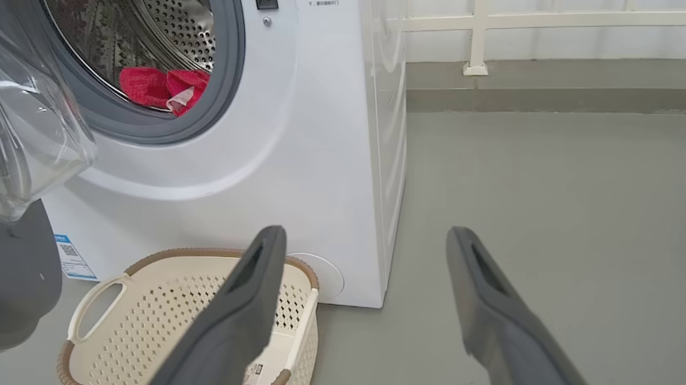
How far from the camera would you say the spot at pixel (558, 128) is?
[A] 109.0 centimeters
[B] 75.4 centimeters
A
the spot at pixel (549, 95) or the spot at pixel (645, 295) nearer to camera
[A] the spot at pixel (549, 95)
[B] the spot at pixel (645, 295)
B
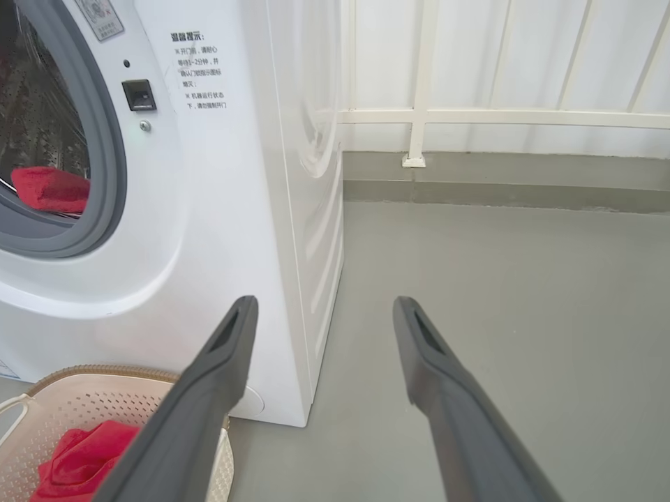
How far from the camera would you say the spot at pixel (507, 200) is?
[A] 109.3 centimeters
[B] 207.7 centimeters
A
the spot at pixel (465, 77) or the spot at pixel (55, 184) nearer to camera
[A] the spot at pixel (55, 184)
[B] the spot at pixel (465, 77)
A
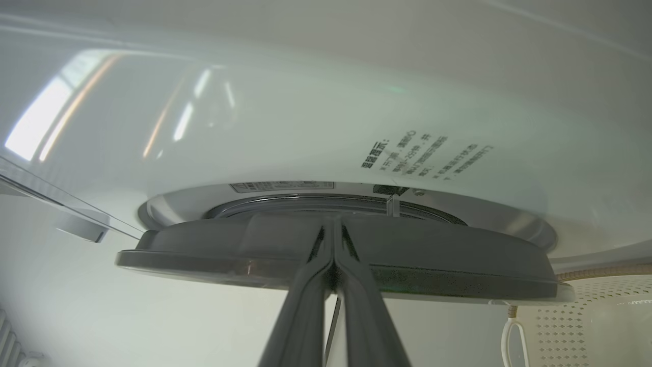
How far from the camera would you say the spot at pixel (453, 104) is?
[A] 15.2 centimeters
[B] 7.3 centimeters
B
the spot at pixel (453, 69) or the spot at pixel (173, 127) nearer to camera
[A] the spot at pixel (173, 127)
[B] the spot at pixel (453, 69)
B
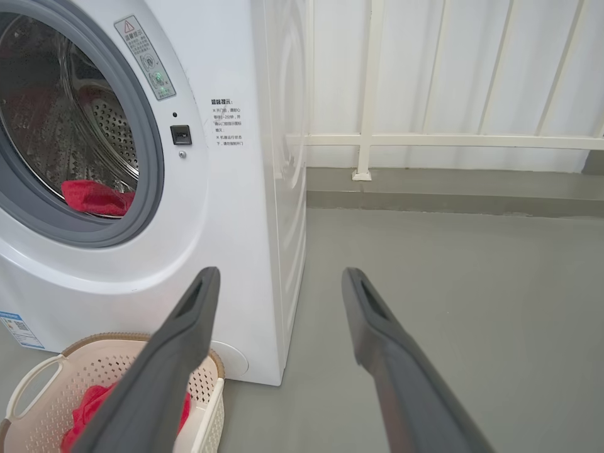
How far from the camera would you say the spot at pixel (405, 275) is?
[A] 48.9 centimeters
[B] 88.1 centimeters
B
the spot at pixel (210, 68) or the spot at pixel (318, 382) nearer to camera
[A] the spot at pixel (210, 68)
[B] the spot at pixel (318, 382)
A
